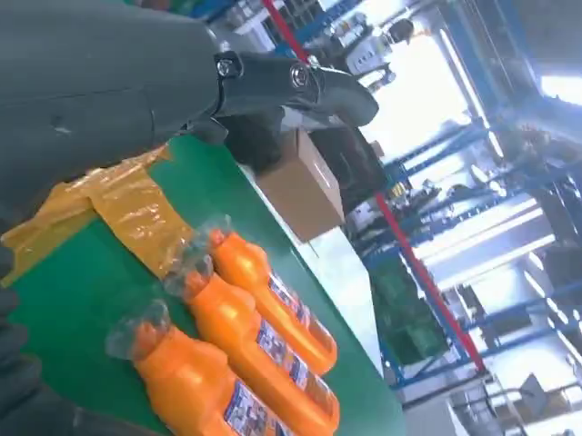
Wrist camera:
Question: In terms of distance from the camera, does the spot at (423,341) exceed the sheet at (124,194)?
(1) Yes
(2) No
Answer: 1

